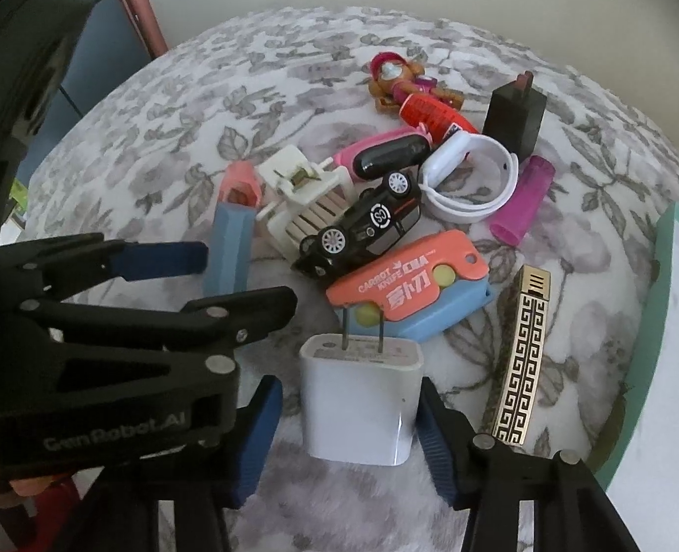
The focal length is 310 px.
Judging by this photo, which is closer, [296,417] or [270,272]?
[296,417]

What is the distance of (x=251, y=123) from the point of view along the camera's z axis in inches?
9.17

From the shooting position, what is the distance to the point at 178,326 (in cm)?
7.4

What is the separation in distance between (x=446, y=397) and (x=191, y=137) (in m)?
0.291

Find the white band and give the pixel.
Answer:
(476,186)

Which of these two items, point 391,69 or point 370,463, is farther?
point 391,69

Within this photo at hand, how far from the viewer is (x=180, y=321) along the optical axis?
0.248 feet

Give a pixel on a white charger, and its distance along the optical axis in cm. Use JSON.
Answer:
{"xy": [360, 399], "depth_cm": 8.9}

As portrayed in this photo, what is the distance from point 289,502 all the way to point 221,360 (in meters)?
0.089

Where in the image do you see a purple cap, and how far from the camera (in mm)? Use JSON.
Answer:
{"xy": [523, 206], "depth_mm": 148}

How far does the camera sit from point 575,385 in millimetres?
108

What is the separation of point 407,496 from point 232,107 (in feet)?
1.087

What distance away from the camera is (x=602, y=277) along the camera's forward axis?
129mm

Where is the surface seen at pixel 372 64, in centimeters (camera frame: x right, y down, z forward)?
(2.6, -17.7, 20.8)

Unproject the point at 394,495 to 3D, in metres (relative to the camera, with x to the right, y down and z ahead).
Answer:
(0.023, 0.091, 0.102)

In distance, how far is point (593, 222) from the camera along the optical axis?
14.6cm

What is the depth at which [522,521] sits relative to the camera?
0.084m

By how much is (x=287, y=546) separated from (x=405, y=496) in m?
0.059

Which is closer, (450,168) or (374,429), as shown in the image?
(374,429)

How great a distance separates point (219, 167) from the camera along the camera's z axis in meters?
0.210
